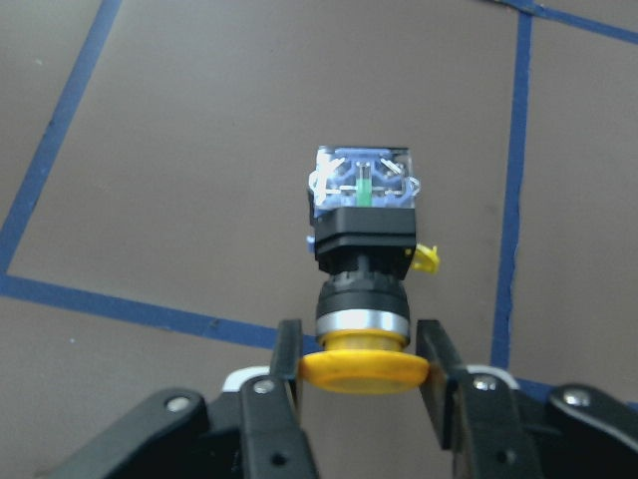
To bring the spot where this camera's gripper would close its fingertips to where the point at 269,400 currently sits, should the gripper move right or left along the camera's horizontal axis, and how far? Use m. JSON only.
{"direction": "left", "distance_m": 0.024}

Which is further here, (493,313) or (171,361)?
(493,313)

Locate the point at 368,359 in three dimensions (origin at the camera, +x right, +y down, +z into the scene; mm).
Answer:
(11, 32, 124)

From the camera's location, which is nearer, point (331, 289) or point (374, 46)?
point (331, 289)

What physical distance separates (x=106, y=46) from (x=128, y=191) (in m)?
0.085

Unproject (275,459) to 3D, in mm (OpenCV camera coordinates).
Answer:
(-9, 38, 80)

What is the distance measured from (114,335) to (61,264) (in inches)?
1.62

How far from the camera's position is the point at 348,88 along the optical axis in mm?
261

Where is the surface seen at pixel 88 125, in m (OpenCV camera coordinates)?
(-0.120, -0.056, 0.233)

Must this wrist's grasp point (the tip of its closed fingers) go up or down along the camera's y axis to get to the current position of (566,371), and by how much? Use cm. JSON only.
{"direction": "down", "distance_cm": 2.8}

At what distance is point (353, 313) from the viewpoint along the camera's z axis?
13.1cm

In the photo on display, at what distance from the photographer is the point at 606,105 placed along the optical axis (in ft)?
0.933

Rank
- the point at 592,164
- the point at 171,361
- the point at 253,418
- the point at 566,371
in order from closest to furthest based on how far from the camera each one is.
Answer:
the point at 253,418
the point at 171,361
the point at 566,371
the point at 592,164

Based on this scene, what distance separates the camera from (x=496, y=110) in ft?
0.890

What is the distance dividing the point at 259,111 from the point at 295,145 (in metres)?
0.027

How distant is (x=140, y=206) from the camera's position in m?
0.225

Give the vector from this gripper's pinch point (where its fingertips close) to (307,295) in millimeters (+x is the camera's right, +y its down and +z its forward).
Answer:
(-21, -11, 65)

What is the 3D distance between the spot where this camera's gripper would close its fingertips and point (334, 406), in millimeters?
64

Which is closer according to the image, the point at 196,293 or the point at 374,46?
the point at 196,293

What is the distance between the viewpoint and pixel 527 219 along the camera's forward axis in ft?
0.831

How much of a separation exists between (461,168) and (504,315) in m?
0.082

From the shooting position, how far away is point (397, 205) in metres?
0.151

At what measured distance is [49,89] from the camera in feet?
0.774

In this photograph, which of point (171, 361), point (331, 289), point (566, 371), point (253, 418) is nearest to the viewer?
point (253, 418)

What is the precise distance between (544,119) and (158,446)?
0.268 meters

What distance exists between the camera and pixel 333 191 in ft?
0.508

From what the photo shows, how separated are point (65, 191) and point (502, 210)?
0.222 m
